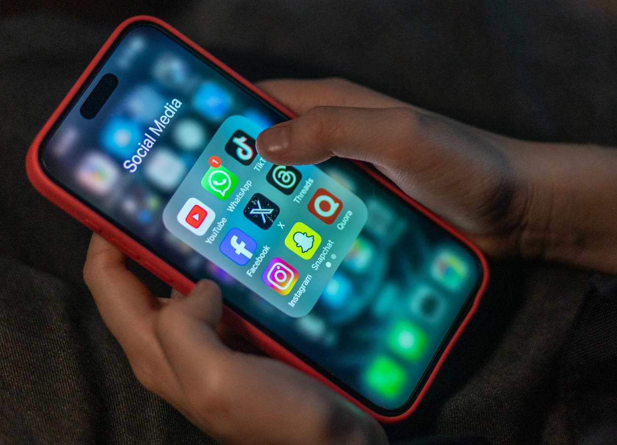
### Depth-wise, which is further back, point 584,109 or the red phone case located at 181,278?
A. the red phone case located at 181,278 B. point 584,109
B. point 584,109

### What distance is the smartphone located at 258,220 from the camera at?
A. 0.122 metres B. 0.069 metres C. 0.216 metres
C. 0.216 metres

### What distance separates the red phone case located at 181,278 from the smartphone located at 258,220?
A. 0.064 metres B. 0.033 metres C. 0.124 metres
B. 0.033 metres

